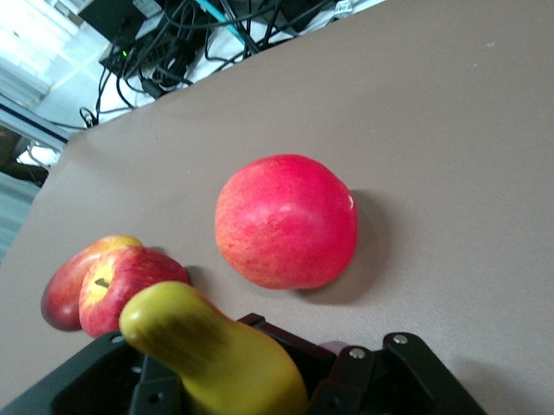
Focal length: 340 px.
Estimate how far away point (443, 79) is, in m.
0.210
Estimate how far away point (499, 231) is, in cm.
15.5
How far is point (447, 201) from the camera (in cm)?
17.6
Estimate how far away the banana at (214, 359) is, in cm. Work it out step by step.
Actual size: about 2.3 cm
Endpoints: (191, 398), (238, 322)
Size in pixels = sqrt((238 - 191)^2 + (398 - 322)^2) = 89 px
Distance = focal length * actual size / size in pixels = 340 * 2.3 / 89 = 8.8 cm
